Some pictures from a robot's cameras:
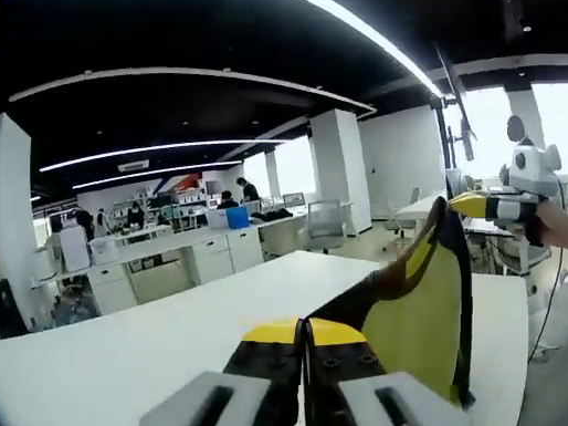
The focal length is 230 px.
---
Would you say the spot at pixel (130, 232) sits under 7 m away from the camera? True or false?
True.
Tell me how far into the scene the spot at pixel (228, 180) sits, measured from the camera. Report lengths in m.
It's 5.92 m away.
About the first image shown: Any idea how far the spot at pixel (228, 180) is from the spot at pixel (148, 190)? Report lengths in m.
2.39 m
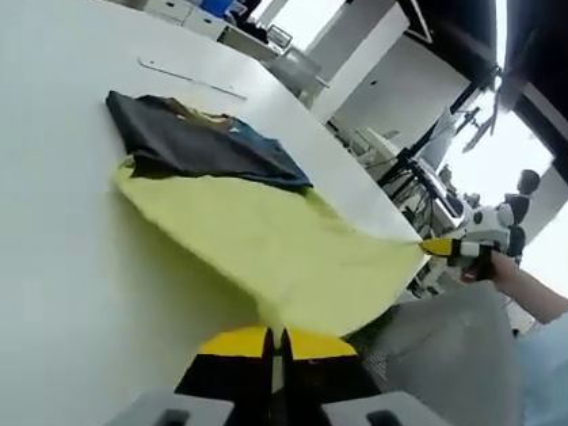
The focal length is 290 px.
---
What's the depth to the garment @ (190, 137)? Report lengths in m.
Roughly 0.35 m from the viewpoint.
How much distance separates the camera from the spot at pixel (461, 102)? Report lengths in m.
Looks like 0.94 m.
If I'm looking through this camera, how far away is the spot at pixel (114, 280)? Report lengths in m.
I'd say 0.18 m.
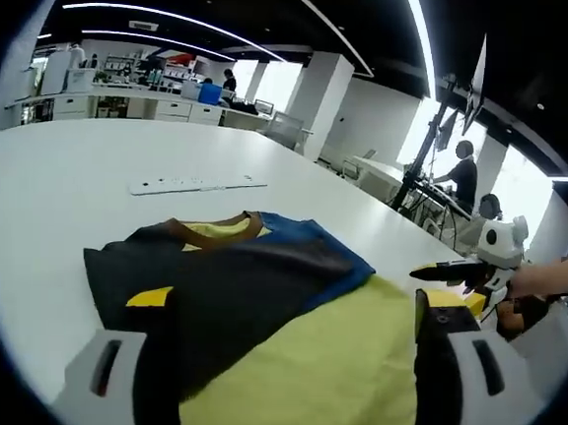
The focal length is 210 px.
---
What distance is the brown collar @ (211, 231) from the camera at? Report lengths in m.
The camera is 0.25 m from the brown collar @ (211, 231).
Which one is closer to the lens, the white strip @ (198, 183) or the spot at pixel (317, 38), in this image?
It looks like the white strip @ (198, 183) is nearer.
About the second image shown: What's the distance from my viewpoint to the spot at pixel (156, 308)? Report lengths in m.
0.19 m or so.
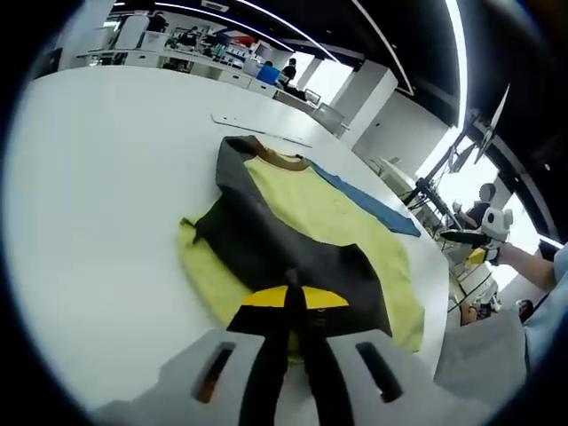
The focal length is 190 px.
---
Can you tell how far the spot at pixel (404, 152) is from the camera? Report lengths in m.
4.05 m, roughly.
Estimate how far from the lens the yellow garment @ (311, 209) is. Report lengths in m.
It's roughly 0.26 m from the lens.
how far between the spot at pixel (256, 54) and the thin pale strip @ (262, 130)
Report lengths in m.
Roughly 5.17 m.
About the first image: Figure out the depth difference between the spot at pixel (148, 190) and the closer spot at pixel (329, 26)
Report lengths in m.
The spot at pixel (148, 190) sits 3.80 m further back.
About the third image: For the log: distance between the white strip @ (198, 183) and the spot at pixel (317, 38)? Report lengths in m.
The distance is about 4.57 m.
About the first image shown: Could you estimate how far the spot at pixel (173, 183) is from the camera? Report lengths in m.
5.65 m from the camera.
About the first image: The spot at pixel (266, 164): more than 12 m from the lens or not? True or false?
False.
